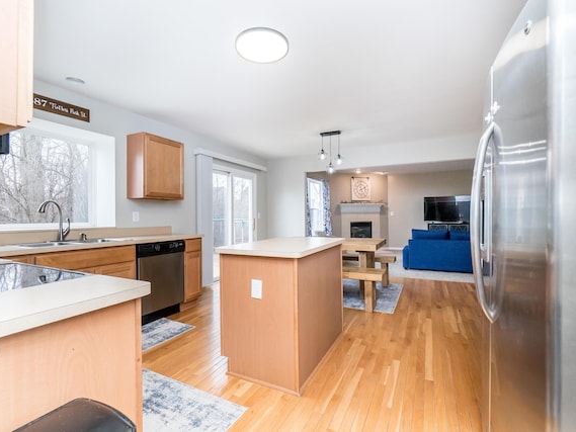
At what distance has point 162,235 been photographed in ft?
12.1

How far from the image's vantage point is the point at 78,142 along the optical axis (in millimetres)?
3123

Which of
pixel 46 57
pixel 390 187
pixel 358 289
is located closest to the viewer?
pixel 46 57

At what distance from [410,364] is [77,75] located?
3682mm

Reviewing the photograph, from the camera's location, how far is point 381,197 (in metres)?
9.11

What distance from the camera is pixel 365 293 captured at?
10.9 feet

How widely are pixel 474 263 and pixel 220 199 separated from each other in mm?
4386

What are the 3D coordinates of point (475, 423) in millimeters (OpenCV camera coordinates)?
(1010, 1120, 1547)

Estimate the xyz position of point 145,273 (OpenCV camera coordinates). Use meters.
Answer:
(-1.46, 0.59, 2.90)

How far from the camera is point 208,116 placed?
3633mm

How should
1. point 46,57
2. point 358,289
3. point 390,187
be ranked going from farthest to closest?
point 390,187
point 358,289
point 46,57

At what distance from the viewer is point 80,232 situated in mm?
2869

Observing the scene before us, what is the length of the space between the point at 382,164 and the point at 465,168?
3552mm

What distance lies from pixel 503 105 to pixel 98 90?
3.33 meters

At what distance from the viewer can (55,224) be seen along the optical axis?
9.46 ft

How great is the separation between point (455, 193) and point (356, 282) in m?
5.35

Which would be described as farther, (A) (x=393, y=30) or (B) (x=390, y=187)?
(B) (x=390, y=187)

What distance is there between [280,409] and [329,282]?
3.29 feet

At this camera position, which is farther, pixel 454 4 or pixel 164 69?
pixel 164 69

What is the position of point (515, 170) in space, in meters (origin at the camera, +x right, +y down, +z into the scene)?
(0.68, -0.14, 0.85)

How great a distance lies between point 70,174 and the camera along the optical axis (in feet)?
10.0

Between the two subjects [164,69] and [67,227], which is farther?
[67,227]

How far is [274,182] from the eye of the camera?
20.4ft
